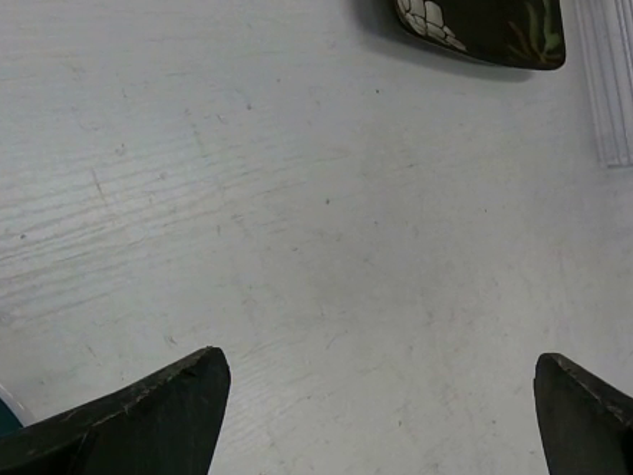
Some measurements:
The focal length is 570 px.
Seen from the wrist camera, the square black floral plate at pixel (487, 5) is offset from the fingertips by 6.7 centimeters right.
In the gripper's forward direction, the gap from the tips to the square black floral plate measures 33.7 centimeters.
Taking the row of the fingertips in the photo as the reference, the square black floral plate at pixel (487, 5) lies above it.
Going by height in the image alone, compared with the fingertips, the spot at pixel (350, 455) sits lower.
